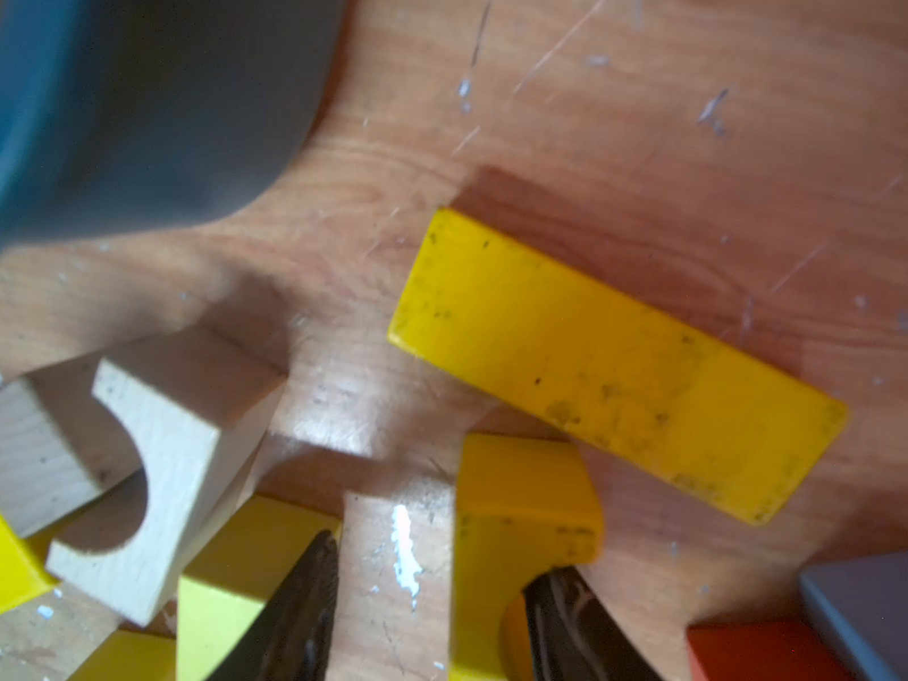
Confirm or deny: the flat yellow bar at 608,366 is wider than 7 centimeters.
no
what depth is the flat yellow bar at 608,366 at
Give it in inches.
Maybe 3.1 inches.
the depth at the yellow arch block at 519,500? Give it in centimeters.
Roughly 7.6 centimeters.
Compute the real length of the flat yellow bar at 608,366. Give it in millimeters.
Probably 89 millimeters.
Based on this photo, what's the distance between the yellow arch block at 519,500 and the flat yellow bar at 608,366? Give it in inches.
About 1.2 inches.
